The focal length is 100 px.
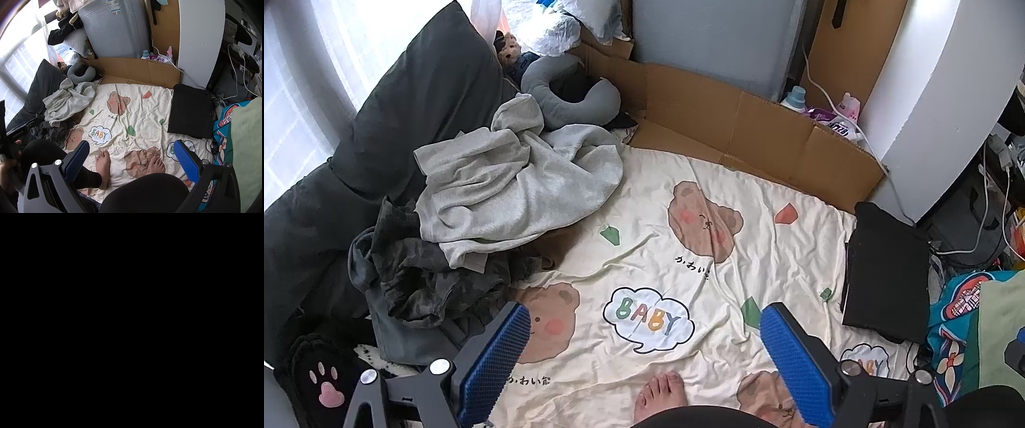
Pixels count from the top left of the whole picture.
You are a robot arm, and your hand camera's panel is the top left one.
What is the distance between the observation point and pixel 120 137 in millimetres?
613

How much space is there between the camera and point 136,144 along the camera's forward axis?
0.57 metres

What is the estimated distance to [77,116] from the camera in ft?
2.47

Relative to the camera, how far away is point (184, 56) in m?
0.47

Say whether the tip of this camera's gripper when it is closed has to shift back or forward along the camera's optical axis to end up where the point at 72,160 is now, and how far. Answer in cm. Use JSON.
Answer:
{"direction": "back", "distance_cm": 5.9}

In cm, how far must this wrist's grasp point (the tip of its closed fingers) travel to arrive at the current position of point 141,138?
47.8

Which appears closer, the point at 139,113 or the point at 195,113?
the point at 195,113

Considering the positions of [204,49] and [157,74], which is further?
[157,74]

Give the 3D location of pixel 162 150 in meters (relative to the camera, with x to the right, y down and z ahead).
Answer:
(0.171, 0.225, 0.516)

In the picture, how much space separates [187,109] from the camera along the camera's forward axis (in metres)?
0.54

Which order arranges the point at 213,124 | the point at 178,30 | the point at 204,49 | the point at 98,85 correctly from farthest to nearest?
the point at 98,85 → the point at 178,30 → the point at 213,124 → the point at 204,49

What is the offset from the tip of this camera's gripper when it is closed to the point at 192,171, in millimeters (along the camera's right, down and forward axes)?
(51, 15, -67)

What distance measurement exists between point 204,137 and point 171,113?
0.821 feet

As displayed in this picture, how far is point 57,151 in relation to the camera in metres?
0.22

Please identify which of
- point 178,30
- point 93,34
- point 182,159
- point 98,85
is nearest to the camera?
point 182,159

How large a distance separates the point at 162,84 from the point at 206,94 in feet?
1.14

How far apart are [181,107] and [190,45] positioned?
14.78 inches

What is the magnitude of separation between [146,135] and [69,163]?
55.2cm

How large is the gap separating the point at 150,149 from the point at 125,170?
0.19 meters

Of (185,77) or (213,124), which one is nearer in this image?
(213,124)

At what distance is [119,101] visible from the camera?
2.492 ft

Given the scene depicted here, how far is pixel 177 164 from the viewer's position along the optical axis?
46.0cm

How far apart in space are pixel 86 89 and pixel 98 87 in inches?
4.76

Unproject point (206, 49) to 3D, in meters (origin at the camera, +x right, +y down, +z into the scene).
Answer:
(0.401, -0.331, 0.356)

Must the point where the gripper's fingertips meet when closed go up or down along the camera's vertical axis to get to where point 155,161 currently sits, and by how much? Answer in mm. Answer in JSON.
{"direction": "down", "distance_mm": 242}

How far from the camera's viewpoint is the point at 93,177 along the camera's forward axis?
358 mm

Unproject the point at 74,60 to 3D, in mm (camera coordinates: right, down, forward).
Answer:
(-568, -502, 781)
